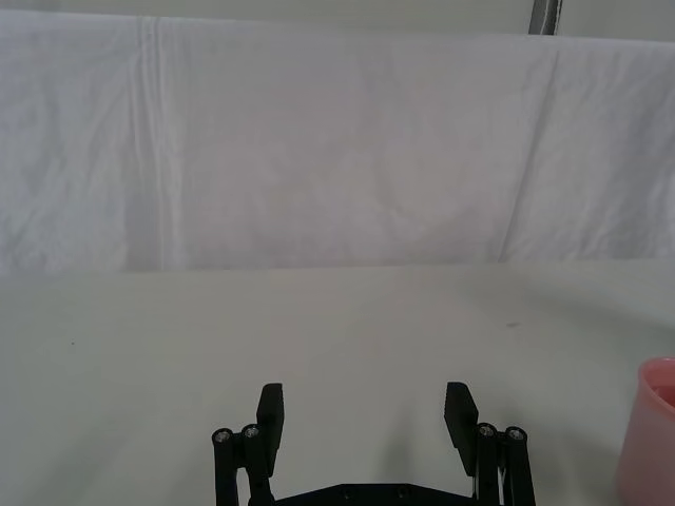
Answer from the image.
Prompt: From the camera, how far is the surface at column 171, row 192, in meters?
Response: 0.561 m.

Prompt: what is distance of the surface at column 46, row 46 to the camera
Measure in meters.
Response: 0.465 m.

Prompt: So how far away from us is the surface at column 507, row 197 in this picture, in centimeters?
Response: 63.0 cm.

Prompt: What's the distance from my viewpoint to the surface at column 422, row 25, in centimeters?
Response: 60.1 cm.

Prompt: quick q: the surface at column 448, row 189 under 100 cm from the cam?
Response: Yes.

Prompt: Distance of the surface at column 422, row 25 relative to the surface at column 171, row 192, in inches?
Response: 16.8 in.

